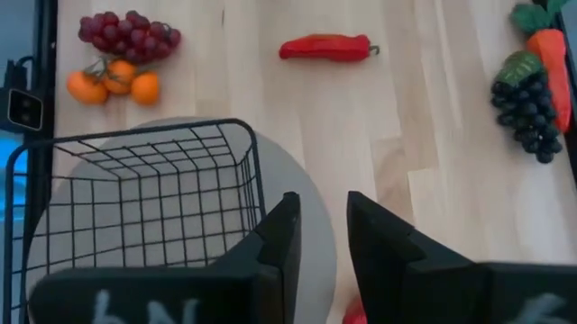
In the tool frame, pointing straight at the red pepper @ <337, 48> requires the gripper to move up.
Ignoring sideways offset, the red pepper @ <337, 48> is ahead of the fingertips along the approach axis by 0.328 meters.
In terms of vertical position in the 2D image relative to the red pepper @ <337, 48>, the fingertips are further down.
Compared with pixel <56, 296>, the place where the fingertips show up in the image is higher.
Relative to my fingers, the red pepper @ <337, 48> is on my right.
